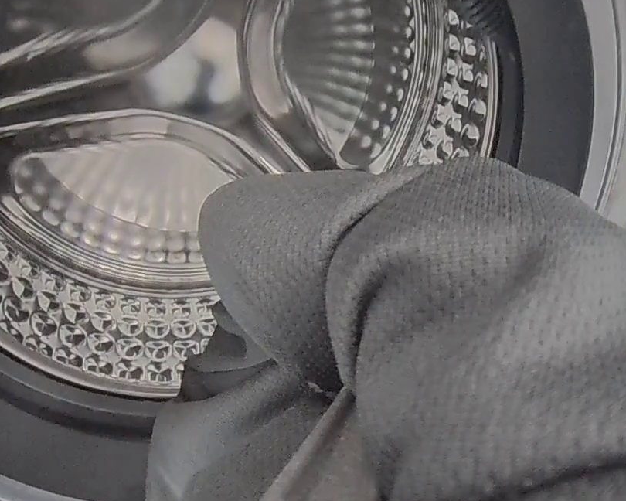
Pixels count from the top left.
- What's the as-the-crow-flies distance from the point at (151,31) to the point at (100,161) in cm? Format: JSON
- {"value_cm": 13.7}
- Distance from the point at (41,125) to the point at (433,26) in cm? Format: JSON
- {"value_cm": 40.6}
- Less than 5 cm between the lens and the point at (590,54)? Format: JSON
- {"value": false}
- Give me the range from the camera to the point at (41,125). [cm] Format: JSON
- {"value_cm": 33.7}
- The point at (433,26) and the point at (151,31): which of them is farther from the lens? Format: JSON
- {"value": "point at (433,26)"}
